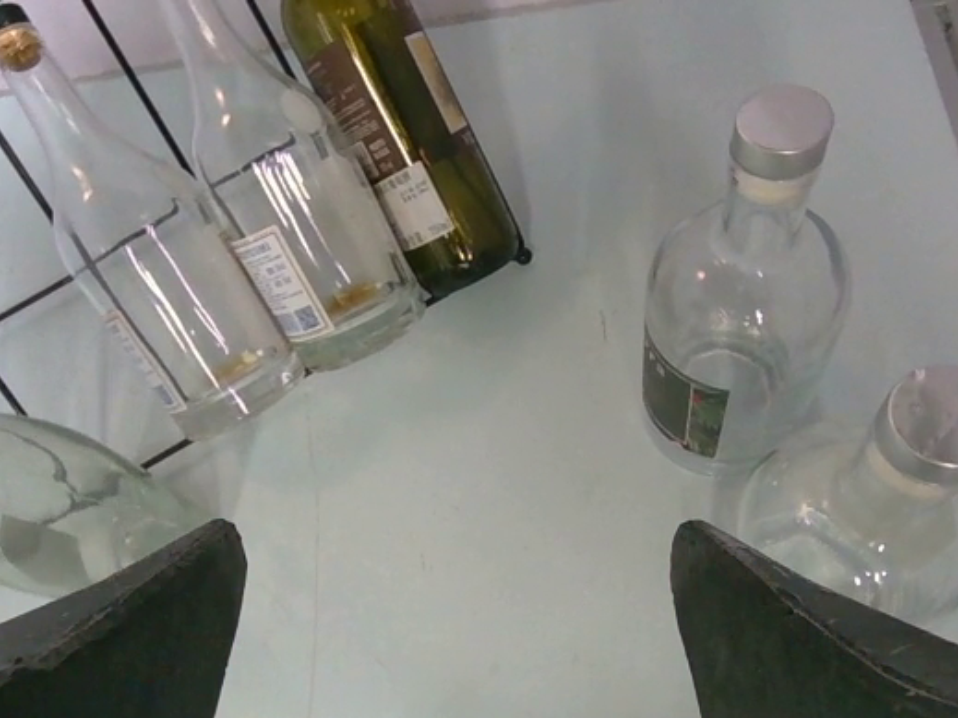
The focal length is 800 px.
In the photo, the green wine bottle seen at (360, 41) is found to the left of the gripper.
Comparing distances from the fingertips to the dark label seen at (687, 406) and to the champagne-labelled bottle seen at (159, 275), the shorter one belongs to the dark label.
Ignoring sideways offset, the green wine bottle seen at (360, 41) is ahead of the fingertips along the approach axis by 0.384 m.
